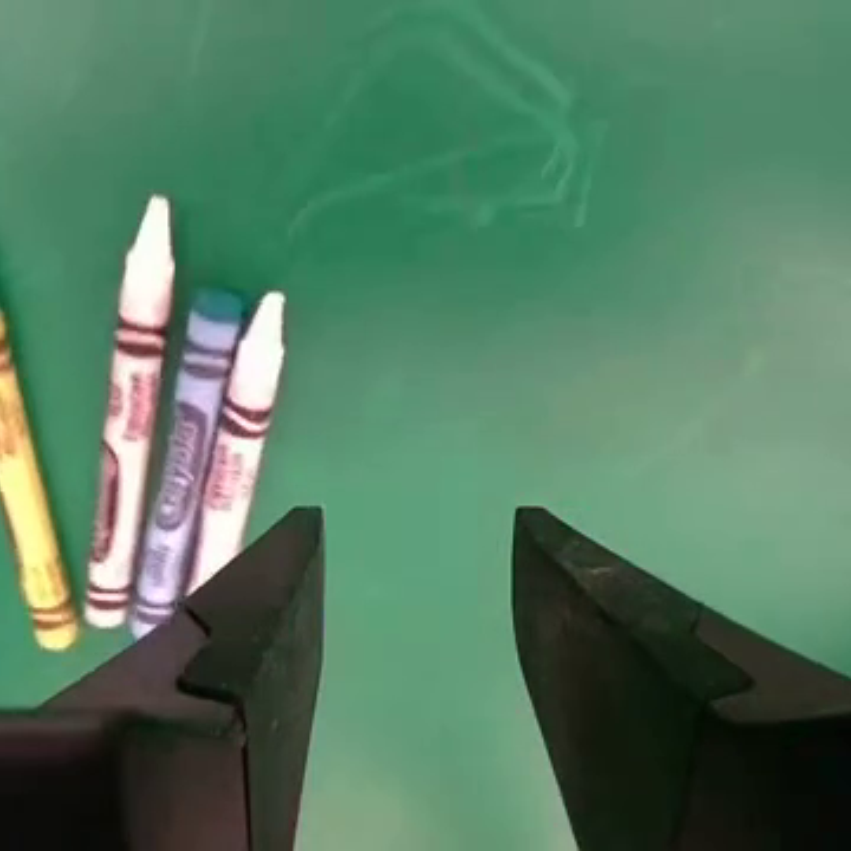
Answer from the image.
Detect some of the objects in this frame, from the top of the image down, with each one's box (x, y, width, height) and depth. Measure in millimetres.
- white crayon: [85, 196, 90, 433], 133 mm
- purple crayon: [130, 291, 113, 347], 134 mm
- white crayon: [189, 293, 95, 298], 135 mm

